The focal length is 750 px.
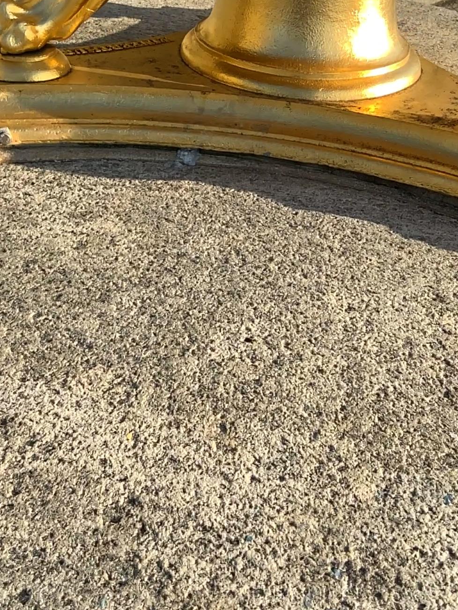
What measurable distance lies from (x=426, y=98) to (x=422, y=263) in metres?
0.27

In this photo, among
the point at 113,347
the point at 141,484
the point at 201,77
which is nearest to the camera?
the point at 141,484

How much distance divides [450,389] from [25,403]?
0.32 meters

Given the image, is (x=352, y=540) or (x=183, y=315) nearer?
(x=352, y=540)

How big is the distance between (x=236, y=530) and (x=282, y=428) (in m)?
0.09

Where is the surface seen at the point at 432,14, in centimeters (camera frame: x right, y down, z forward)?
(39, -56, 140)

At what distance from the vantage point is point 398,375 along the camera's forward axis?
0.60 meters

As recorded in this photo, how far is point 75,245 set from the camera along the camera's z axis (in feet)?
2.36

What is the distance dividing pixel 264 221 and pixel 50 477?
1.22 feet

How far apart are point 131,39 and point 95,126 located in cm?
33

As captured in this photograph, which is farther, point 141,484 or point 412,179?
point 412,179

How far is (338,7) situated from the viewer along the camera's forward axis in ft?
2.82

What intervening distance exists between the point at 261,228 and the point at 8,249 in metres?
0.25

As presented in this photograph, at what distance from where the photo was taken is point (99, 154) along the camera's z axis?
34.0 inches

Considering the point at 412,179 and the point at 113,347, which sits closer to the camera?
the point at 113,347

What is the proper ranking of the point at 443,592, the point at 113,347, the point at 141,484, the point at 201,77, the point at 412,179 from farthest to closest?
the point at 201,77 > the point at 412,179 > the point at 113,347 > the point at 141,484 > the point at 443,592

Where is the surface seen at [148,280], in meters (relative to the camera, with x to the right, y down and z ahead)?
(-0.07, -0.02, 0.68)

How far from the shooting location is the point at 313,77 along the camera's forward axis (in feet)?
2.88

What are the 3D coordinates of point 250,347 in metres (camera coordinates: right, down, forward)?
(0.02, 0.03, 0.61)

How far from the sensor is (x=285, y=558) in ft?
1.51

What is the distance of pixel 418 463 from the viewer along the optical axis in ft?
1.73

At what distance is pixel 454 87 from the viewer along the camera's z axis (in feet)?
3.04

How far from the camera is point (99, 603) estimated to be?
44 cm
